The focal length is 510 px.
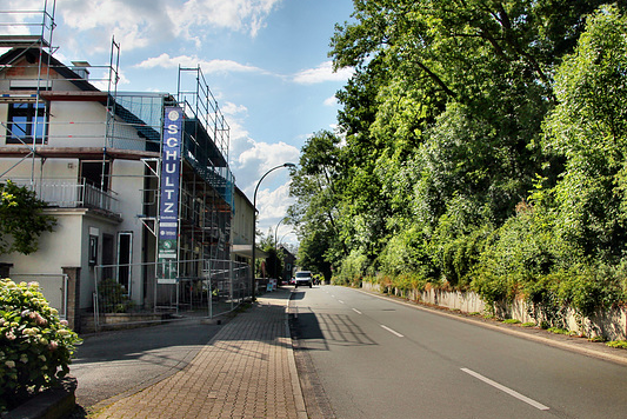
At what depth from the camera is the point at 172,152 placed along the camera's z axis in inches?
743

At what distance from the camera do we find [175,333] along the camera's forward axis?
12.9 meters

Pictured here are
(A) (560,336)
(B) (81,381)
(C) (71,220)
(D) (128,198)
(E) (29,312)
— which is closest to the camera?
(E) (29,312)

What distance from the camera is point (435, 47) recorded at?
2117cm

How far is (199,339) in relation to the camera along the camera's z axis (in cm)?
1180

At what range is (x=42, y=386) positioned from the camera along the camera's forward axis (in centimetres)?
519

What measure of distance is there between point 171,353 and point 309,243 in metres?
69.6

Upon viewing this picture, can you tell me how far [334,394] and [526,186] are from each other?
1651 centimetres

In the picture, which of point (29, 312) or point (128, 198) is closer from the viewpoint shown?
point (29, 312)

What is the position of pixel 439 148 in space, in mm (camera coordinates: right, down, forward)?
(5703, -2738, 23299)

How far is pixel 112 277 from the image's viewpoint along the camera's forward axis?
18296mm

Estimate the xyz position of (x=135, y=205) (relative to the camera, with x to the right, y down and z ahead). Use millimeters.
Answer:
(-7045, -158, 20511)

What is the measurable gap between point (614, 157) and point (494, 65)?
1027cm

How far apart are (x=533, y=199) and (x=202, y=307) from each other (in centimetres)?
1241

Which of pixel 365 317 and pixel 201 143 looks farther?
pixel 201 143

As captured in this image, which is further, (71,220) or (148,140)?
(148,140)

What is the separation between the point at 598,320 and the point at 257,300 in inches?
762

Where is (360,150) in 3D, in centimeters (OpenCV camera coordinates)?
(345, -434, 3776)

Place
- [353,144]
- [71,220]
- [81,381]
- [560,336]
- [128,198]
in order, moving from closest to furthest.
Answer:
[81,381] → [560,336] → [71,220] → [128,198] → [353,144]

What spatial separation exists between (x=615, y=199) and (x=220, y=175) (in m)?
21.8

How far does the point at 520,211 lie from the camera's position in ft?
59.1

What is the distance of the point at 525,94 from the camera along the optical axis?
66.6ft

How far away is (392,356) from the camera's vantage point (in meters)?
10.1
